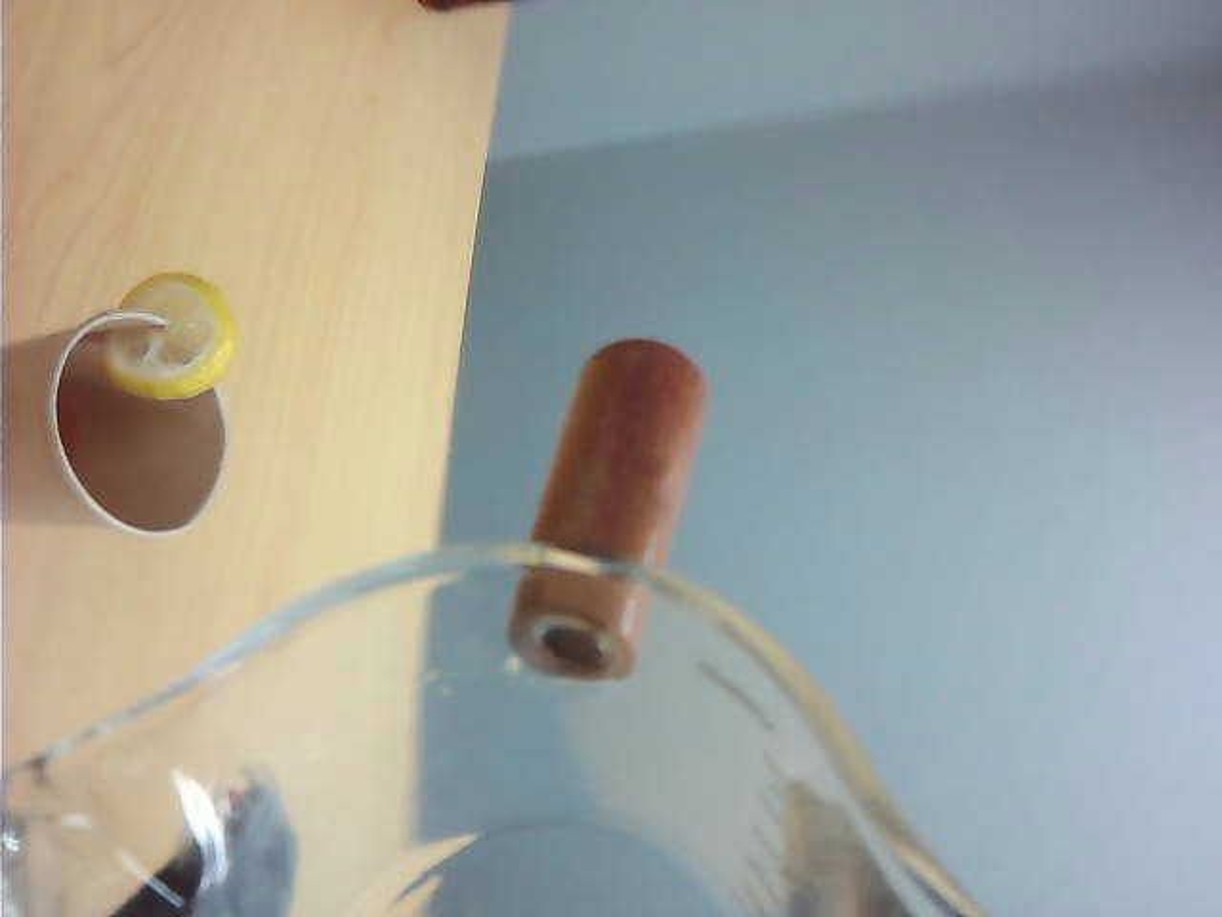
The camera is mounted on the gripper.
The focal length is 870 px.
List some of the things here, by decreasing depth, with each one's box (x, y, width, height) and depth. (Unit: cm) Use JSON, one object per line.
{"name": "white paper cup", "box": [4, 309, 223, 226], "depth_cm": 32.7}
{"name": "yellow lemon slice", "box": [103, 273, 134, 126], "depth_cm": 29.9}

